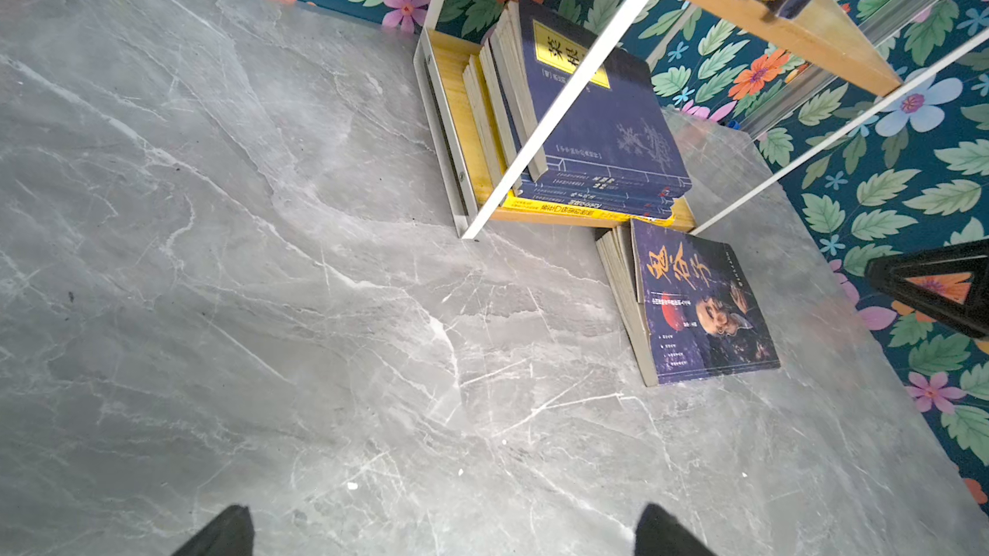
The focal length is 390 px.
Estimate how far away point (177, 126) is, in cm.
27.2
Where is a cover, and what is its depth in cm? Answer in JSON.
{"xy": [708, 331], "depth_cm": 40.1}
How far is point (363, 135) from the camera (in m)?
0.339
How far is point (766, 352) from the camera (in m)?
0.431
